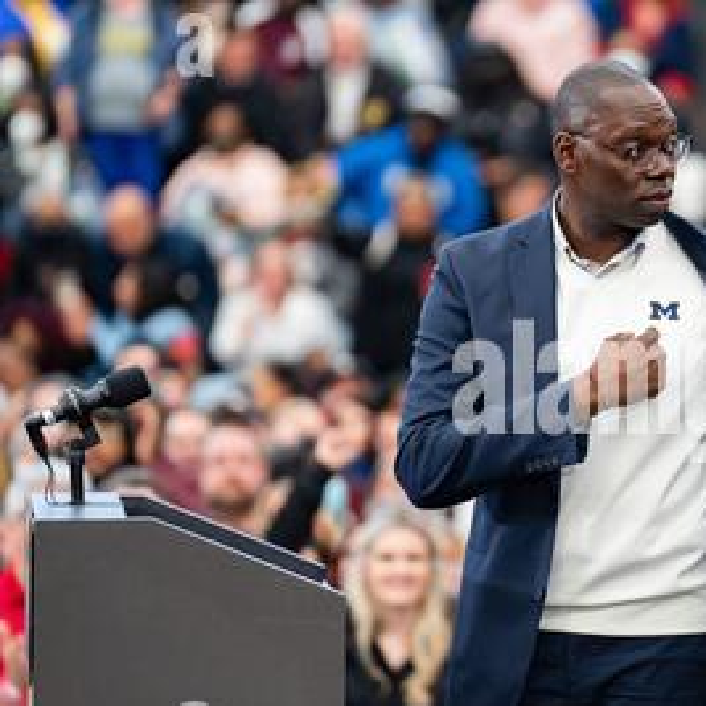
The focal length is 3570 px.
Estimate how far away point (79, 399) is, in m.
6.36
